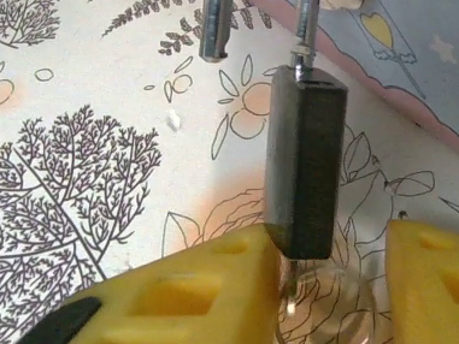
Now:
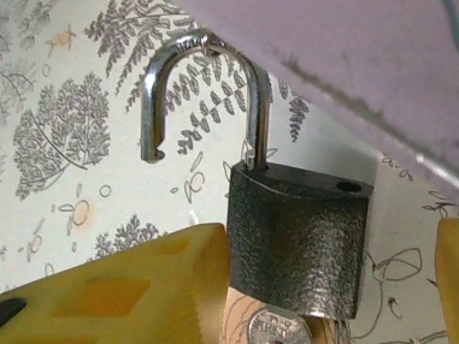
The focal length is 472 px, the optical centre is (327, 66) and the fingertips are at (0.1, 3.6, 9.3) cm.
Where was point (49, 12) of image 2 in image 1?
out of view
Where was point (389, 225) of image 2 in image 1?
[404, 150]
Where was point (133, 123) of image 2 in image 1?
[97, 13]
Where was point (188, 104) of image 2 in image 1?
[179, 9]
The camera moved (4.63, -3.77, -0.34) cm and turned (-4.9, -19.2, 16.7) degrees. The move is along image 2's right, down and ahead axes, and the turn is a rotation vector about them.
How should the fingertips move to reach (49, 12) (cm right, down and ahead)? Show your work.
Same point in image 1: out of view, so can't triangulate
Estimated depth ≈ 24.8 cm
Right of the camera ≈ -14.8 cm
Down from the camera ≈ -2.9 cm
Offset = (right, down, depth) - fingertips = (-14.8, -2.9, 24.8) - (0.1, 3.6, 9.3) = (-14.9, -6.5, 15.5) cm
Between the fingers? no
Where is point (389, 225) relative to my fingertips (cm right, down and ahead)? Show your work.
Same point in image 1: (404, 150)
Lens distortion: small
Without the rotation = (404, 150) rotated by (4.9, 19.2, -16.7) degrees = (597, 64)
Parallax in x = 597 - 389 = 208 px
Pixels from centre = 597 - 327 = 270 px
Depth = (focal length * move right - pixels from centre * move ahead) / parallax = (472 * 4.63 - 270 * (-0.34)) / 208 = (2185.36 - (-91.8)) / 208 = 2277.16 / 208 = 10.9 cm
Right of the camera = (x - centre x) * depth / focal length = (389 - 327) * 10.9 / 472 = 1.4 cm
Down from the camera = (y - centre y) * depth / focal length = (225 - 66) * 10.9 / 472 = 3.7 cm
Offset = (right, down, depth) - fingertips = (1.4, 3.7, 10.9) - (0.1, 3.6, 9.3) = (1.3, 0.1, 1.6) cm
Between the fingers? maybe
